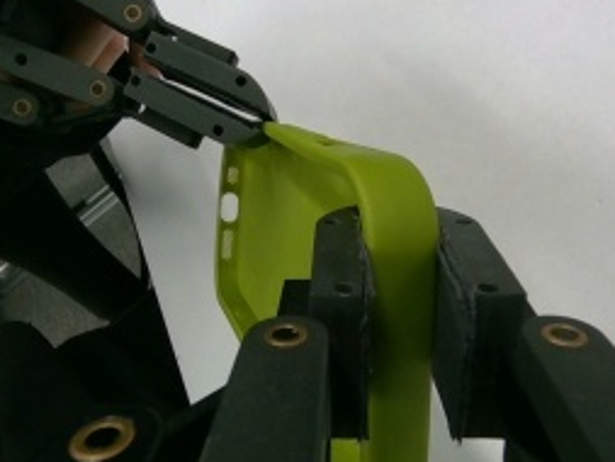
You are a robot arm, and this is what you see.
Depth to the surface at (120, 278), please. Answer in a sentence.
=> From the viewpoint of this photo, the surface at (120, 278) is 59.1 centimetres away.
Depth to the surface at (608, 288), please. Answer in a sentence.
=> From the viewpoint of this photo, the surface at (608, 288) is 18.6 centimetres away.
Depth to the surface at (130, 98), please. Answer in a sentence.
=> From the viewpoint of this photo, the surface at (130, 98) is 16.4 centimetres away.
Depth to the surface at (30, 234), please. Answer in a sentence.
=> From the viewpoint of this photo, the surface at (30, 234) is 50.9 centimetres away.
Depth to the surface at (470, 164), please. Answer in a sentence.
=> From the viewpoint of this photo, the surface at (470, 164) is 24.0 centimetres away.
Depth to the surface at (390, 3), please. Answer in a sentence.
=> From the viewpoint of this photo, the surface at (390, 3) is 32.2 centimetres away.
